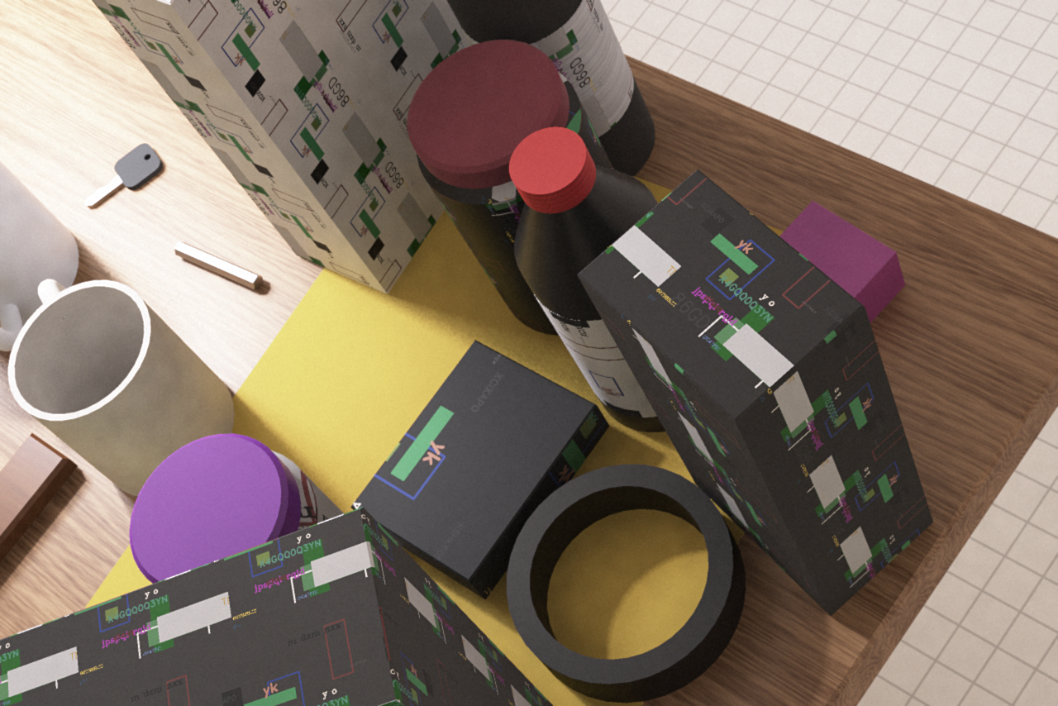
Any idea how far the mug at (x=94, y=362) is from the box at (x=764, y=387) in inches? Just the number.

15.9

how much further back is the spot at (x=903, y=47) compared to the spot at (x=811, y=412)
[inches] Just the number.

53.9

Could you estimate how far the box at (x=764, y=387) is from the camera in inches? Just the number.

22.7

